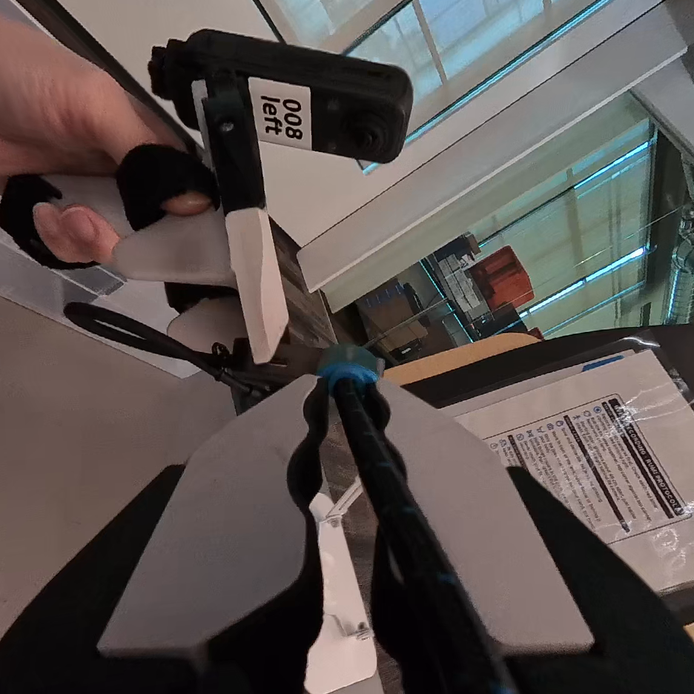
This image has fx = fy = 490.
Q: What is the depth value of pixel 515,348?
A) 52 cm
B) 14 cm
C) 27 cm
A: A
Q: Which is the far one, pixel 376,472 or pixel 332,321?
A) pixel 332,321
B) pixel 376,472
A: A
Q: So how far away from us is pixel 507,510 in this picture?
A) 2 cm
B) 4 cm
C) 8 cm
A: C
Q: How long would a straight line from pixel 507,510 to pixel 515,348 be?
A) 47 cm
B) 25 cm
A: A
Q: What's the distance to pixel 488,230 from the camera position?
A) 446 cm
B) 247 cm
A: A
Q: Estimate the true distance between pixel 488,230 and pixel 576,40.
A) 215 cm
B) 101 cm
C) 148 cm
A: C
